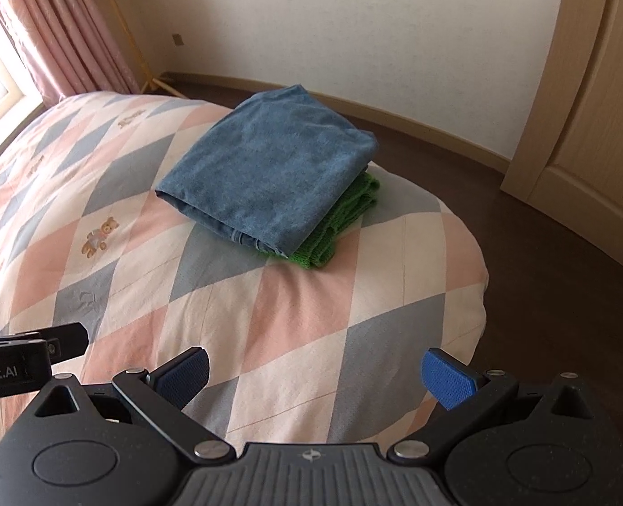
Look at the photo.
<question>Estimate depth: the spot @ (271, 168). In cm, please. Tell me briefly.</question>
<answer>The depth of the spot @ (271, 168) is 42.1 centimetres.</answer>
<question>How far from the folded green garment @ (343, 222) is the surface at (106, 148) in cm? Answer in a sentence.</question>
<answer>The straight-line distance between the surface at (106, 148) and the folded green garment @ (343, 222) is 56.7 centimetres.</answer>
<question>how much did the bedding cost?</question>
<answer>can't tell from the photo</answer>
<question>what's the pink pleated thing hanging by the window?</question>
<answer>a curtain</answer>
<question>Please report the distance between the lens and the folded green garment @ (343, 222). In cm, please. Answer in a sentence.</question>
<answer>From where the picture was taken, the folded green garment @ (343, 222) is about 44.7 centimetres away.</answer>
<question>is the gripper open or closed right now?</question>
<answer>it's open, with a wide gap between the fingers.</answer>
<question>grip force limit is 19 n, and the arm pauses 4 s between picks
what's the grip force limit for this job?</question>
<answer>19 n</answer>
